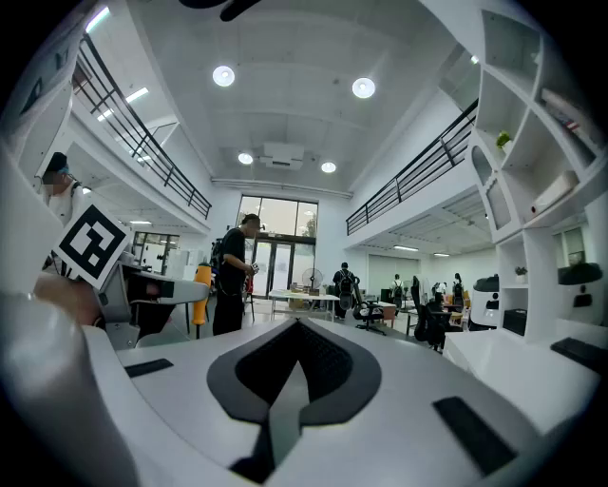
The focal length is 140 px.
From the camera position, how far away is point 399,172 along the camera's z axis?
2947 mm

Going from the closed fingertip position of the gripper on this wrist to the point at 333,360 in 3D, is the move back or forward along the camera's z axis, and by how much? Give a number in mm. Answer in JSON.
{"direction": "back", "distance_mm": 38}

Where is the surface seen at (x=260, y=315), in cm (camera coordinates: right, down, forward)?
(-98.3, 164.9, 345.2)

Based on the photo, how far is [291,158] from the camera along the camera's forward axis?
4472 millimetres

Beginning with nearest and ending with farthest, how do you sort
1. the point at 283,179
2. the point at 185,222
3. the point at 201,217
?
the point at 185,222 → the point at 201,217 → the point at 283,179

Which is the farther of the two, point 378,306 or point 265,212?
point 265,212

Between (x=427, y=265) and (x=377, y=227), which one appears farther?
(x=427, y=265)

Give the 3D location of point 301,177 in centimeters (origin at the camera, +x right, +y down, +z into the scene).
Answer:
(10.5, -303.0, 550.2)

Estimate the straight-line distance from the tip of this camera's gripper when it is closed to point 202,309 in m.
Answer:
0.16

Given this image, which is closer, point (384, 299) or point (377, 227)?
point (377, 227)

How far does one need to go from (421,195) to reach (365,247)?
3336 mm

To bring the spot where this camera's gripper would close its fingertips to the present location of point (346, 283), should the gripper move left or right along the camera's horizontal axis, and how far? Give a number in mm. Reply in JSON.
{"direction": "right", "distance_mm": 1130}

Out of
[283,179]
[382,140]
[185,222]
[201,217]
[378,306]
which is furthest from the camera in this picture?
[283,179]

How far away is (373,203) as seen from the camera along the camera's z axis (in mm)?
4012

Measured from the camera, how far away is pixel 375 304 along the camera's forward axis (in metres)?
2.38

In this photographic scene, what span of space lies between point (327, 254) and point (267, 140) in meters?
4.58

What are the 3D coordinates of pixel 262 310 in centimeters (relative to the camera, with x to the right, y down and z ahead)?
(-103.6, 169.3, 386.1)

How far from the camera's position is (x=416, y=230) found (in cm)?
333.8

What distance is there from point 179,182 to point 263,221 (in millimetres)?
3365

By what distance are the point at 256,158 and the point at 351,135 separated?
10.977 feet

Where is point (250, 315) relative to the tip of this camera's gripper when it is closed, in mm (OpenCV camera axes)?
(-1201, 1539, 3189)

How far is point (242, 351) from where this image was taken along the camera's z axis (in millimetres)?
63

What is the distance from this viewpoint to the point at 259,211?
19.059ft

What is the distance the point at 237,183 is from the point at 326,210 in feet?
12.60

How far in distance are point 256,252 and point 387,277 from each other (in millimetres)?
5379

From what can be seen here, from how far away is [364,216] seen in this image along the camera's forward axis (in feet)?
14.75

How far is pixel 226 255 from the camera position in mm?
1390
